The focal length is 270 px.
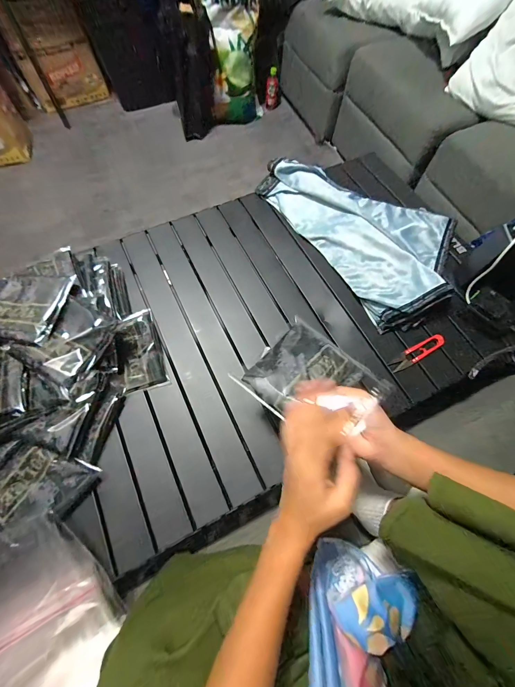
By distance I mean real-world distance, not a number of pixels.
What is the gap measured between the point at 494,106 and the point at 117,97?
178.8 centimetres

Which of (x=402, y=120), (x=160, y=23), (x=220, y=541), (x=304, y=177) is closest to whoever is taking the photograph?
(x=220, y=541)

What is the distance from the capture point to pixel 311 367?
1.209 feet

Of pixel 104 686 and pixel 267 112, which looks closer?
pixel 104 686

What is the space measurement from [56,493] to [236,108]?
1.780 meters

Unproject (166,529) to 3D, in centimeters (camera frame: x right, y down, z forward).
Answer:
(-13.4, 27.5, 40.8)

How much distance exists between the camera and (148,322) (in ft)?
1.634

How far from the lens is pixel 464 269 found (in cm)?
60.3

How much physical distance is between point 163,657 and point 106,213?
1493 millimetres

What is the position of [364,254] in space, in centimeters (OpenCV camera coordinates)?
(22.5, -18.6, 57.8)

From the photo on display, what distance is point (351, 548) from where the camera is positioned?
0.431 meters

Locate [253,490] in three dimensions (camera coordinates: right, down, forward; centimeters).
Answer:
(-0.7, 22.9, 43.0)

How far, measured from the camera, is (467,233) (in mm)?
927

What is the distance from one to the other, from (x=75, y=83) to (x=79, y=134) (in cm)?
22.2

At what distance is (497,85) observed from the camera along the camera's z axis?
0.816 meters

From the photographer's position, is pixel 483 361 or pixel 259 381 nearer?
pixel 259 381

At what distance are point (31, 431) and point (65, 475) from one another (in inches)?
3.31

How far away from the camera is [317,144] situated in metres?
1.406

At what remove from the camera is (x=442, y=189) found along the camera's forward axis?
0.961m

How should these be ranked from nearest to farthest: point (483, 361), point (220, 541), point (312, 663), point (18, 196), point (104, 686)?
1. point (104, 686)
2. point (312, 663)
3. point (220, 541)
4. point (483, 361)
5. point (18, 196)

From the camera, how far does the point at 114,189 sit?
1356 millimetres

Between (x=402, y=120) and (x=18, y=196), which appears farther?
(x=18, y=196)

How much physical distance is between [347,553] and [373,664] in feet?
0.366
